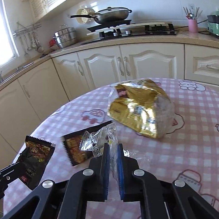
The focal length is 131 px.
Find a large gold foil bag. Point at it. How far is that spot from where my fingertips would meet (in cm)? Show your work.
Where the fingertips would meet: pixel (113, 150), depth ~ 12.9 cm
Large gold foil bag: pixel (142, 112), depth ~ 22.9 cm
Forward = object depth - fingertip depth = 22.9 - 12.9 = 10.0 cm
Right of the fingertips ~ 5.3 cm
Down from the fingertips ~ -4.0 cm
Straight-line distance = sqrt(forward**2 + right**2 + down**2) = sqrt(10.0**2 + 5.3**2 + (-4.0)**2) = 12.0 cm
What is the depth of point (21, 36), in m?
1.197
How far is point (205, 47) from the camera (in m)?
0.487
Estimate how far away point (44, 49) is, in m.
1.544
